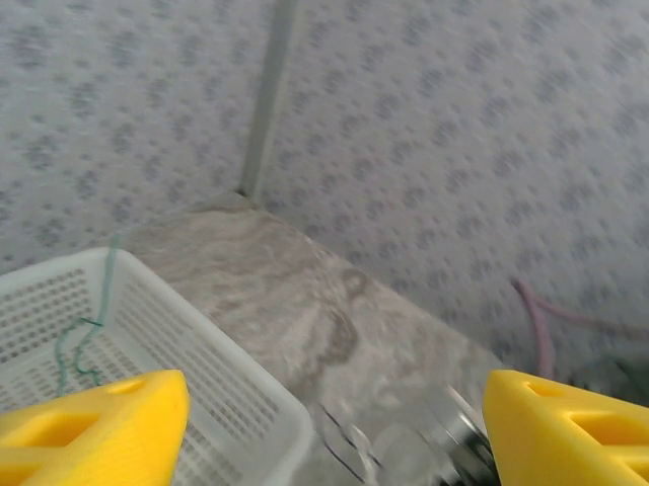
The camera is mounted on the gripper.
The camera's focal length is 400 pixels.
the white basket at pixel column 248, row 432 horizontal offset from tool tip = left: 9.1 centimetres
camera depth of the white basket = 42.6 centimetres
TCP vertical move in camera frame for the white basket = down
